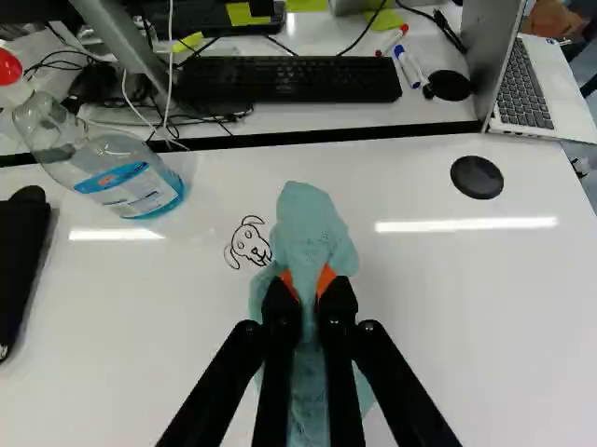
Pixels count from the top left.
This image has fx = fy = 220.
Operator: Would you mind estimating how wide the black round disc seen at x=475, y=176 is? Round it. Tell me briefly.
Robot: Somewhere near 4 in.
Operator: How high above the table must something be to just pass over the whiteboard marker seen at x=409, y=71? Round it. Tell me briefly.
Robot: It reaches 1 in.
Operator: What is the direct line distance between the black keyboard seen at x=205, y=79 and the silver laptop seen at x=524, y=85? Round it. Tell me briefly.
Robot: I'd say 25 in.
